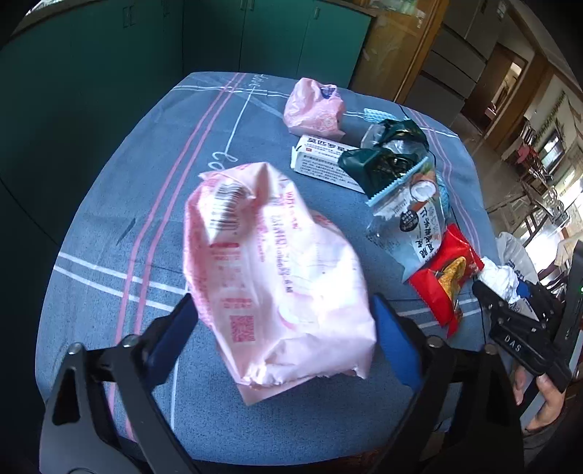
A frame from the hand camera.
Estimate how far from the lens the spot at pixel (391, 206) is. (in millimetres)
142
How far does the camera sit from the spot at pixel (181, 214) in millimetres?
165
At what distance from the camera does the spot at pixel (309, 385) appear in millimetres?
117
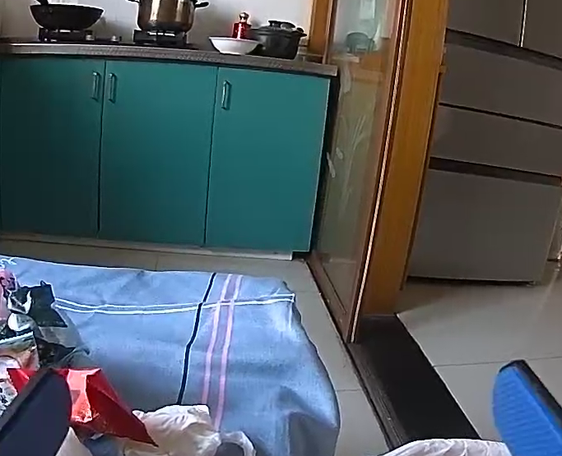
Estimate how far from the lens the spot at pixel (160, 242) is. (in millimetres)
1964
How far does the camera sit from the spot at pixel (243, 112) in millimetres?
1845
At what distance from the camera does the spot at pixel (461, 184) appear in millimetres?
1839
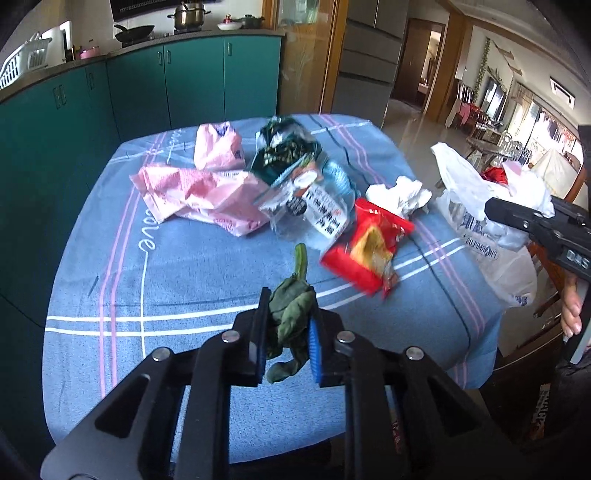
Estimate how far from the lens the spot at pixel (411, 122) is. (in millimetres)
2471
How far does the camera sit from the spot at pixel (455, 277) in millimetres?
207
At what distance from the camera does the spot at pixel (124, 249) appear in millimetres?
196
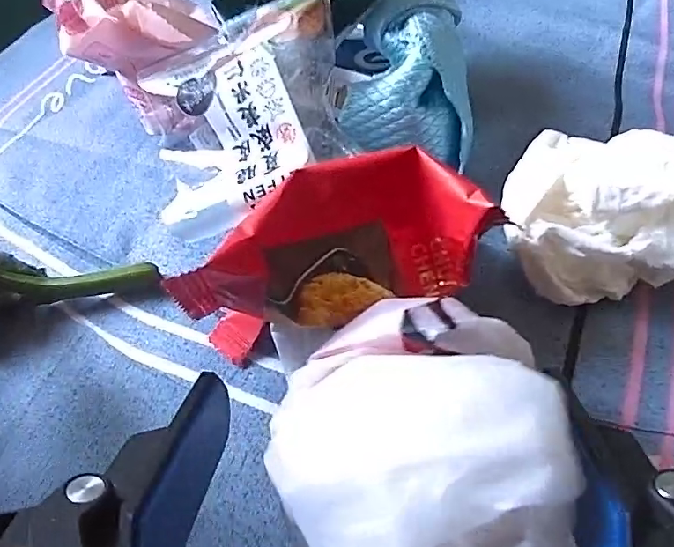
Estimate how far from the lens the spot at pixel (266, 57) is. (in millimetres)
164
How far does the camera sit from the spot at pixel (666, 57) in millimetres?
222
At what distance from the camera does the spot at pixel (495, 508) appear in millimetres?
70
